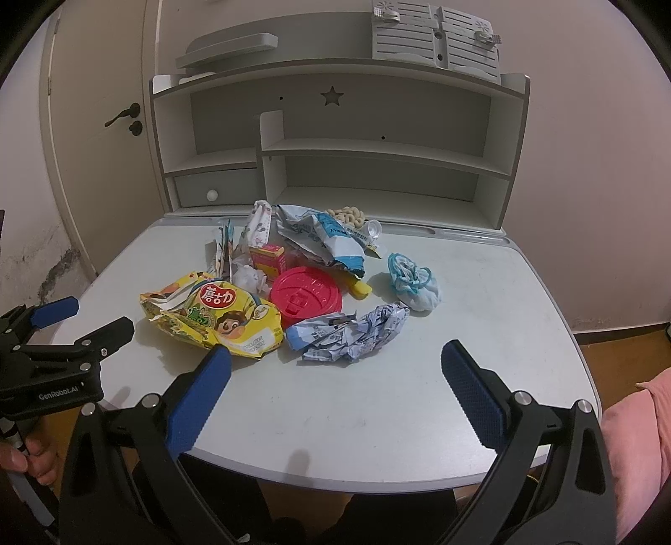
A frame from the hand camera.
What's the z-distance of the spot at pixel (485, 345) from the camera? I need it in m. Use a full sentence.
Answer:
The distance from the camera to the spot at pixel (485, 345) is 0.250 m.
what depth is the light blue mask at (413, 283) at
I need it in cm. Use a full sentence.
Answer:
Along the camera's viewing axis, the light blue mask at (413, 283) is 29.1 cm out.
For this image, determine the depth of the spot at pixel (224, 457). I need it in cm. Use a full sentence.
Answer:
The spot at pixel (224, 457) is at a depth of 16.0 cm.
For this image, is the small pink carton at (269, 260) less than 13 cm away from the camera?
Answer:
no
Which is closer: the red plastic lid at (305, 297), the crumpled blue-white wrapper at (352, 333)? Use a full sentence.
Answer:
In this photo, of the red plastic lid at (305, 297) and the crumpled blue-white wrapper at (352, 333), the one closer to the camera is the crumpled blue-white wrapper.
